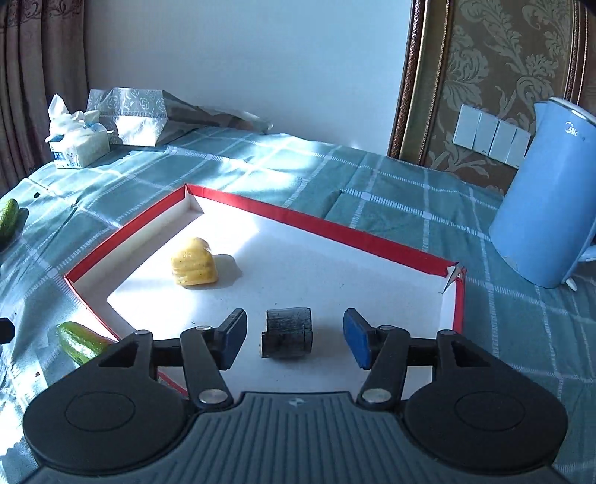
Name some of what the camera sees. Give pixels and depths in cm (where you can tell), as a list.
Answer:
- dark eggplant chunk [289, 331]
- red-walled box [317, 223]: 27.1 cm

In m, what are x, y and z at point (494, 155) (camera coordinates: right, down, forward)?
(0.418, -0.195, 0.455)

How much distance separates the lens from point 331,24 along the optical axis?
456mm

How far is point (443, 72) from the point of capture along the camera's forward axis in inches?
15.93

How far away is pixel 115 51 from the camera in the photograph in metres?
0.682

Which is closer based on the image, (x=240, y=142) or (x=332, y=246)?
(x=332, y=246)

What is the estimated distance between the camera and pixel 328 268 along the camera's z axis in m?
0.259

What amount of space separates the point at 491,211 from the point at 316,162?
0.316 m

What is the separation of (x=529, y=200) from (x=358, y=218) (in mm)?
233

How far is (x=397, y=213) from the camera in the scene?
0.353m

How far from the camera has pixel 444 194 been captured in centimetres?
40.7

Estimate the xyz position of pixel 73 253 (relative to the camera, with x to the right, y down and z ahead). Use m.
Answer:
(-0.262, 0.006, 0.252)

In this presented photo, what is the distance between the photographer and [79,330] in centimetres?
16.0

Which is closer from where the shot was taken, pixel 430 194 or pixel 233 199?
pixel 233 199

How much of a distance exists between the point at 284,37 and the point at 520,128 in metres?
0.559

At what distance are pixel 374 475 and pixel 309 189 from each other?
1.219 feet

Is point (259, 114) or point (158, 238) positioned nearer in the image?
point (158, 238)

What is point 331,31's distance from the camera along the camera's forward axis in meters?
0.467
